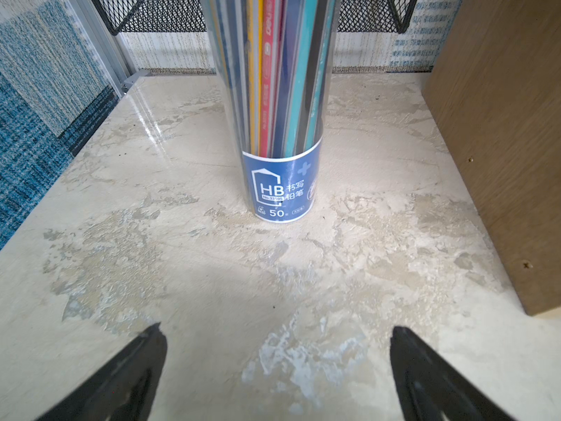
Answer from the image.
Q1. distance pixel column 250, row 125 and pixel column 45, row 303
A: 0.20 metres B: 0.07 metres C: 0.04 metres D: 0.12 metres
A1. A

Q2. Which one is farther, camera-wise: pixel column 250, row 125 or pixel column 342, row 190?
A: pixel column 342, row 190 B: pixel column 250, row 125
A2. A

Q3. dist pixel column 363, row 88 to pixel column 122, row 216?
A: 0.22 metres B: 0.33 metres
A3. B

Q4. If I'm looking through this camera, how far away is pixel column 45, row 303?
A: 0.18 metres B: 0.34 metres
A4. A

